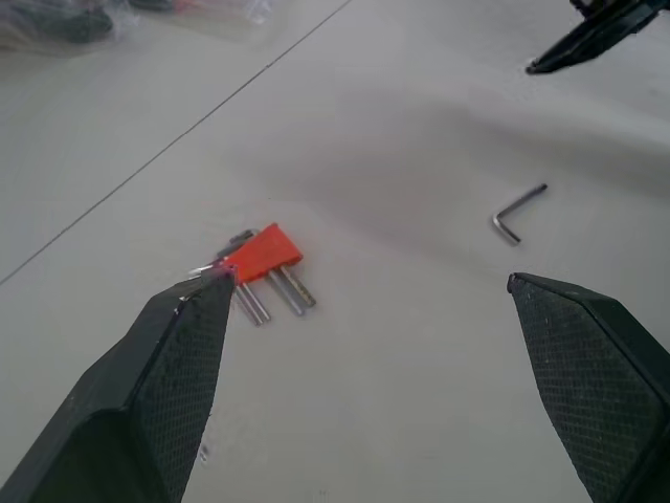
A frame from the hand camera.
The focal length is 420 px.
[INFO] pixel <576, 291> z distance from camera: 0.08 m
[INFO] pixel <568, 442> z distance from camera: 0.08 m
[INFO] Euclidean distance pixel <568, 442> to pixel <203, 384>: 0.07 m
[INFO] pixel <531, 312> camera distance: 0.09 m
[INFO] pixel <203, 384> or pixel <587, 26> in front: pixel <203, 384>
